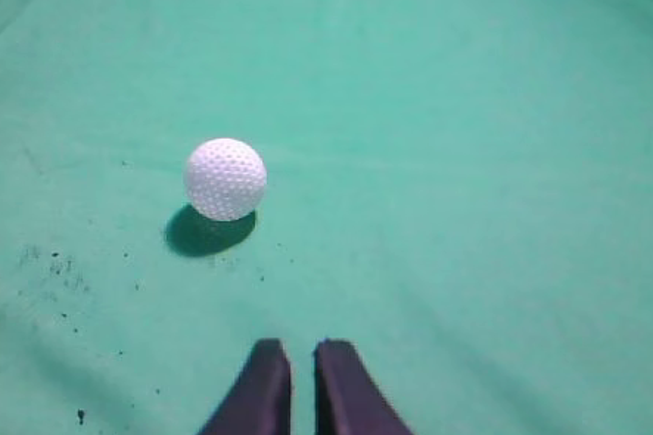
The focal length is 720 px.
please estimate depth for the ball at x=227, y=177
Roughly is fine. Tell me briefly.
The distance from the camera to the ball at x=227, y=177 is 33 centimeters.
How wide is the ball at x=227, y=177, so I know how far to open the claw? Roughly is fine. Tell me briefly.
Edge to edge, the ball at x=227, y=177 spans 4 centimeters.
